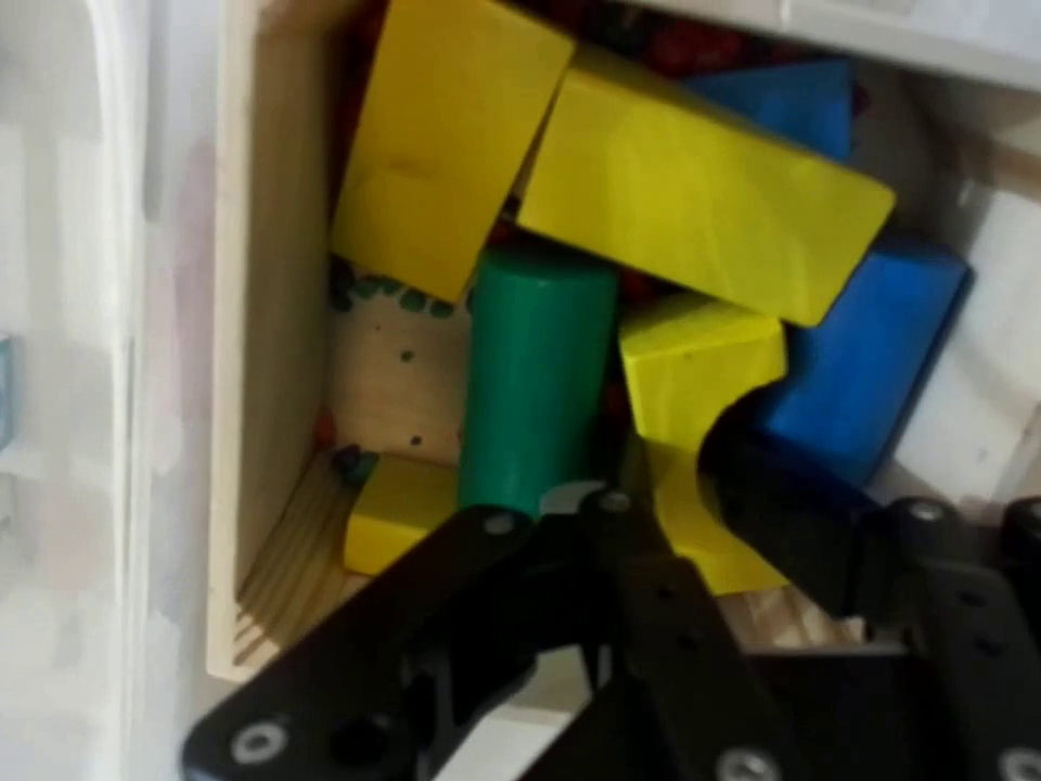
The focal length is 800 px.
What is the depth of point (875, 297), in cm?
14.7
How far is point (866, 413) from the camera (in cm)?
15.7
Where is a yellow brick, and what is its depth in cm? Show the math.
Pixel: (680, 193)
Opposite edges: (545, 133), (863, 254)
Span in the image = sqrt((863 - 545)^2 + (254 - 133)^2) = 340 px
True span: about 6.1 cm
Distance = focal length * true span / span in the image = 800 * 6.1 / 340 = 14.4 cm
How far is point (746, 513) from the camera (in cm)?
16.0
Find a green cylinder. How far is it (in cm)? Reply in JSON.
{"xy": [544, 289], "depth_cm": 14.6}
